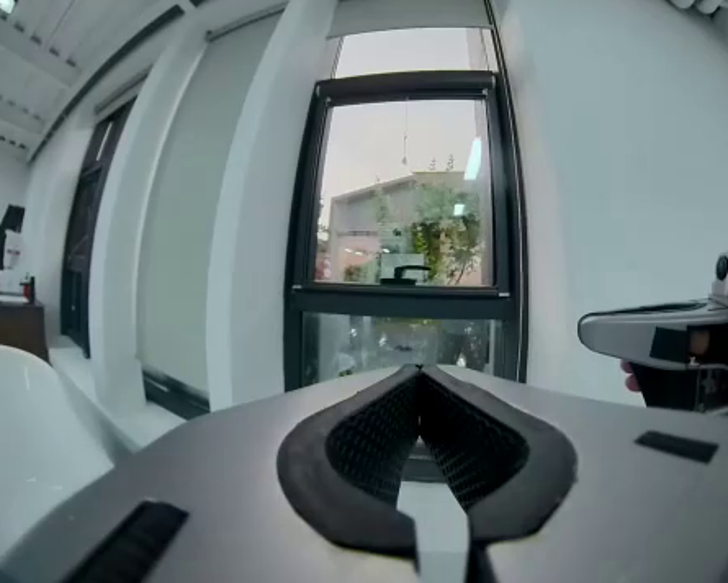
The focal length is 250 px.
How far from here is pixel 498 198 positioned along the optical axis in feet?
2.19

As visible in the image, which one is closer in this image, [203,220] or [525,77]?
[525,77]

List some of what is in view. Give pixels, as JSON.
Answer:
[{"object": "thin cord", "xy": [404, 141]}]

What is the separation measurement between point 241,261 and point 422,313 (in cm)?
53.8

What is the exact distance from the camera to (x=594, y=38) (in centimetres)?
26.1

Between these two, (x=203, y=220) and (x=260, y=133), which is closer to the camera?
(x=260, y=133)

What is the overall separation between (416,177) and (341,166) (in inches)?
12.13

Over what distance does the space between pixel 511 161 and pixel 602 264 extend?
1.452ft

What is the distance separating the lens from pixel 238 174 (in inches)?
24.08

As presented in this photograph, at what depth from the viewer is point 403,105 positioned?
81.9cm

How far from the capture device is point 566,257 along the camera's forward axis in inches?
17.52

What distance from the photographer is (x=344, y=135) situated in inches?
35.40

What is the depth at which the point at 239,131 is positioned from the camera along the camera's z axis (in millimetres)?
617

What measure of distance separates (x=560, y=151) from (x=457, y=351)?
28.06 inches

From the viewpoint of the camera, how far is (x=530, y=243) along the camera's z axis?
23.35 inches

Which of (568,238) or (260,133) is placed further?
(260,133)

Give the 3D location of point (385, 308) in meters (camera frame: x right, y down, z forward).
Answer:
(0.066, 0.056, 0.798)

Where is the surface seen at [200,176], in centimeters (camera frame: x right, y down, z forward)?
(-71.0, -44.7, 91.7)
